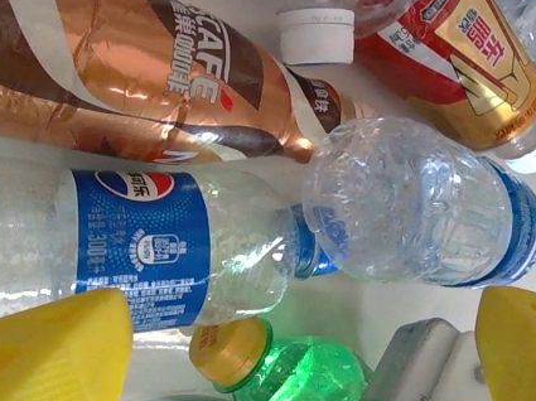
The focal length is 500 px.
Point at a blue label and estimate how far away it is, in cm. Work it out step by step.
Pixel: (144, 228)
Edge pixels: (141, 173), (144, 330)
Size in the image = √((144 - 141)² + (330 - 173)²) = 157 px
Real size ≈ 5.0 cm
Depth = focal length × real size / size in the image = 500 × 5.0 / 157 = 15.9 cm
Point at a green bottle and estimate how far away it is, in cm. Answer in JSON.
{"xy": [298, 383], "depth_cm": 19.6}
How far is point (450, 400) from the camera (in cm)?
15.3
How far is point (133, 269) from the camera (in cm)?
14.8
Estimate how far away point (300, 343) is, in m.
0.21
